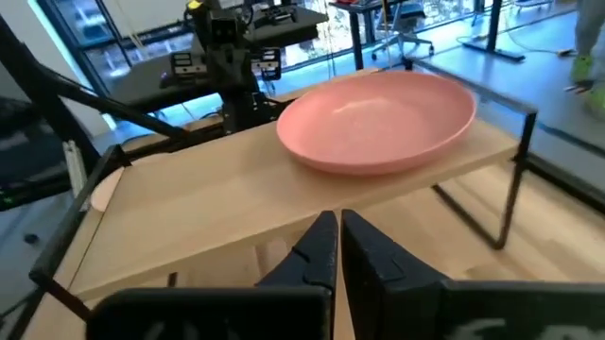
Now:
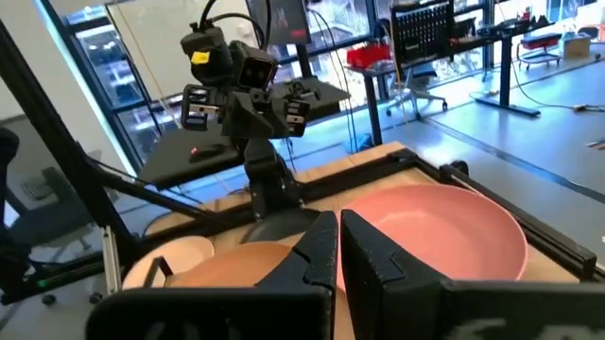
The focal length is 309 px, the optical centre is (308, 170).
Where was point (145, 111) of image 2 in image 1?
[114, 48]
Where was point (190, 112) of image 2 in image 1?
moved
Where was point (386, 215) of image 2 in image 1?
[345, 104]
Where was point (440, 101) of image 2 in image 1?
[426, 45]
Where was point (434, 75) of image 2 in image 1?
[422, 15]
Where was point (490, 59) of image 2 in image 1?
[481, 1]
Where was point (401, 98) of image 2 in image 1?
[387, 41]
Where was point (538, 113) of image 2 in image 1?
[522, 58]
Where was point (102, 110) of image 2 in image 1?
[68, 49]
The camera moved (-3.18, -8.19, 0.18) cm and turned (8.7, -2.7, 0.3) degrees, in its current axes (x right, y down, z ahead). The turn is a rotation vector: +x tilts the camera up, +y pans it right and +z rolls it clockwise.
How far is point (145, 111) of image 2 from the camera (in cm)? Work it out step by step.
In image 1: (114, 48)
Lens distortion: small
With the camera's turn undone = (114, 48) rotated by (-8.7, 2.7, -0.3) degrees = (141, 103)
Shift in y = 103 - 111 = -8 px, too small to triangulate
Depth by eye: about 330.1 cm
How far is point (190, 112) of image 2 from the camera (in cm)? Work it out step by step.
In image 1: it moved, so can't triangulate
Depth by eye: about 39.3 cm
